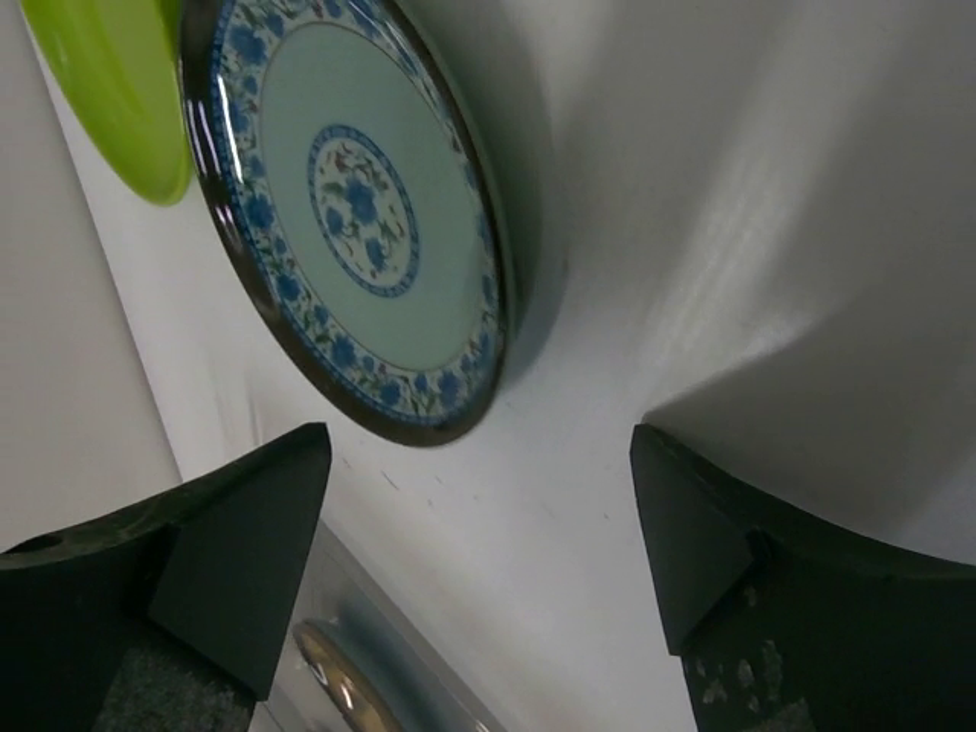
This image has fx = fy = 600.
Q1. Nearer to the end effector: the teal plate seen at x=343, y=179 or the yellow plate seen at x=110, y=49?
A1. teal plate

